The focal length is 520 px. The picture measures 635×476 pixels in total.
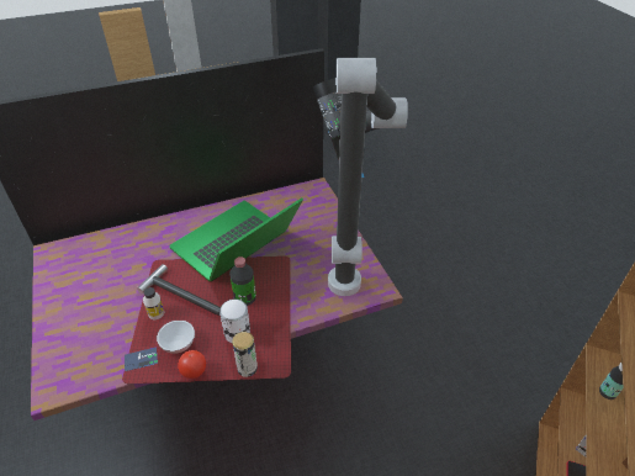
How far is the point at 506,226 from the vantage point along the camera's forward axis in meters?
2.734

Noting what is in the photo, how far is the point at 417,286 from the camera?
2.433 meters

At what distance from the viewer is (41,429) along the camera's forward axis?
1.934 meters

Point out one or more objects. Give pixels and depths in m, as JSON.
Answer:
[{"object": "bottle", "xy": [243, 281], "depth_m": 1.488}, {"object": "card", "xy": [141, 359], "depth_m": 1.429}, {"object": "bowl", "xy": [175, 337], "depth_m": 1.477}, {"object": "can", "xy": [234, 318], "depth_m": 1.393}]

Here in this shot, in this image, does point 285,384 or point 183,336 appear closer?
point 183,336

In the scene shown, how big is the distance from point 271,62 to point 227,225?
1.846 ft

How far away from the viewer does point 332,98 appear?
1.546 meters

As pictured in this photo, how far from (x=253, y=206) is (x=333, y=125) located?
0.472m

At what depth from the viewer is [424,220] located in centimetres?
276.7

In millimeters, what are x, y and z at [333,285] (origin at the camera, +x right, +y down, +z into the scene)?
(48, 143, 1579)

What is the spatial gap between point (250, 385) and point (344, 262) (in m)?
0.830

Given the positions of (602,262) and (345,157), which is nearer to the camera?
(345,157)

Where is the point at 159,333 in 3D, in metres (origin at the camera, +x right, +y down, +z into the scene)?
(-0.434, 0.262, 1.443)

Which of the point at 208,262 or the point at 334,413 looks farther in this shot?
the point at 334,413

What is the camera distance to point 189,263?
167.4cm

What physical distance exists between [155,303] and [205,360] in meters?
0.236

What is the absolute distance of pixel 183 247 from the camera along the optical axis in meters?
1.724

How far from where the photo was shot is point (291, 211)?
64.59 inches
